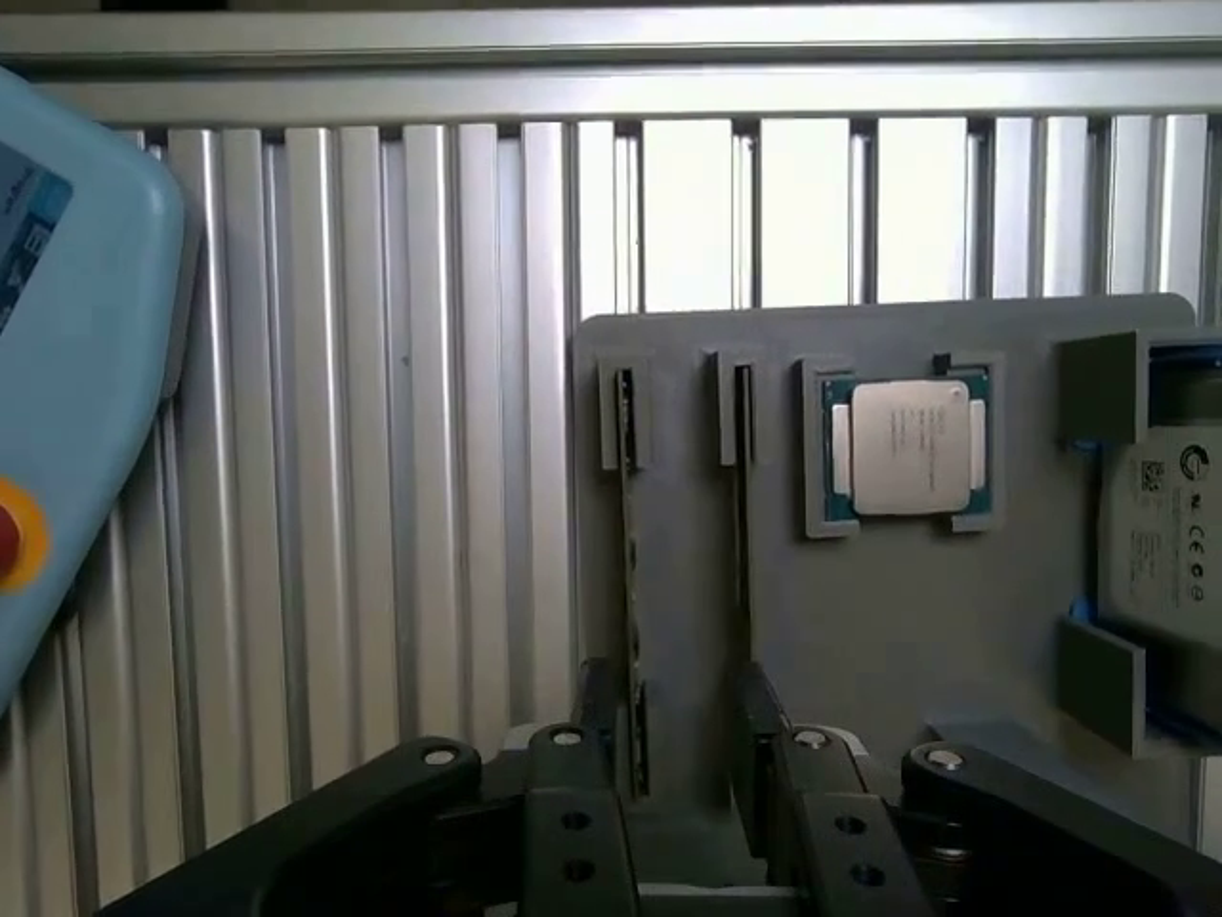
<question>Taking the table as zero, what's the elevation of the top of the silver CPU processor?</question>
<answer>It reaches 0.022 metres.</answer>
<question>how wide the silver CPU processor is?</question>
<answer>Just about 0.048 metres.</answer>
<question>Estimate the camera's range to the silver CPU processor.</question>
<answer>0.237 metres or so.</answer>
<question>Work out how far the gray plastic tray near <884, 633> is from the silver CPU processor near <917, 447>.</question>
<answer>Looks like 0.065 metres.</answer>
